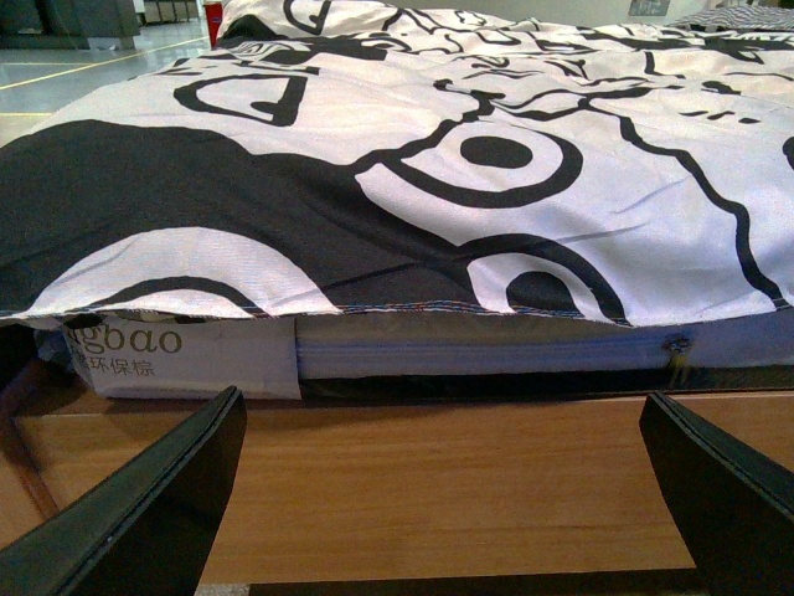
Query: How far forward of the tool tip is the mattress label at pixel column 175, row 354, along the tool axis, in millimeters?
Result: about 117 millimeters
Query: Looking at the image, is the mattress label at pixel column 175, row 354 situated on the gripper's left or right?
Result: left
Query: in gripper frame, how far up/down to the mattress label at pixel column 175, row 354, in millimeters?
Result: down by 71 millimeters
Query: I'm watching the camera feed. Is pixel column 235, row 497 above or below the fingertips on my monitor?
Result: below
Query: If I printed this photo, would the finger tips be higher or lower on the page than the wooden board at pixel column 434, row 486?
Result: higher
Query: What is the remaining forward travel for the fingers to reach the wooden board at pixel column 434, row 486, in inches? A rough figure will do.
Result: about 4 inches
